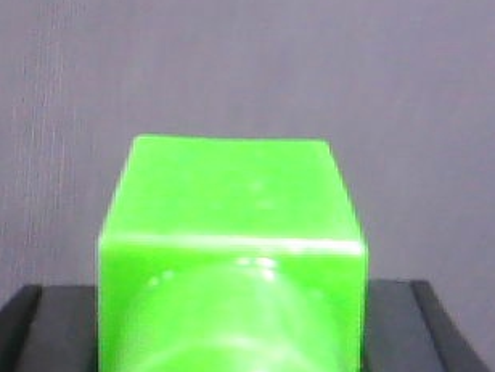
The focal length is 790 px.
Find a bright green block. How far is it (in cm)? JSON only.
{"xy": [232, 248], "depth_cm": 9.3}
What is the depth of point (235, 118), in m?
0.372
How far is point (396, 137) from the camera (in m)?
0.374
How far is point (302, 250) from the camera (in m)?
0.093
